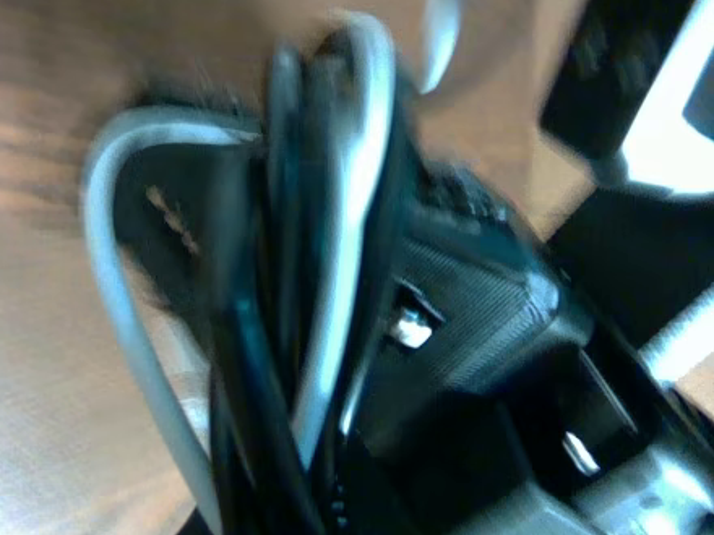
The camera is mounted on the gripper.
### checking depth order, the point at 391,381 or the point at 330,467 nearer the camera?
the point at 330,467

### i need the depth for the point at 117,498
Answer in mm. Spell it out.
two hundred ninety-five millimetres

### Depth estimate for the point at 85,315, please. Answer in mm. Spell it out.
two hundred sixty-eight millimetres

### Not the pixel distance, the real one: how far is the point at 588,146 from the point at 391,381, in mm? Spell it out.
sixty-four millimetres

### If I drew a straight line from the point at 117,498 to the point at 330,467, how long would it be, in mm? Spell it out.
two hundred eighty-two millimetres

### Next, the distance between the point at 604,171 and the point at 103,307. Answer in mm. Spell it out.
two hundred fifty-three millimetres

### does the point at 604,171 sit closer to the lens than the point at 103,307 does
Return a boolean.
true

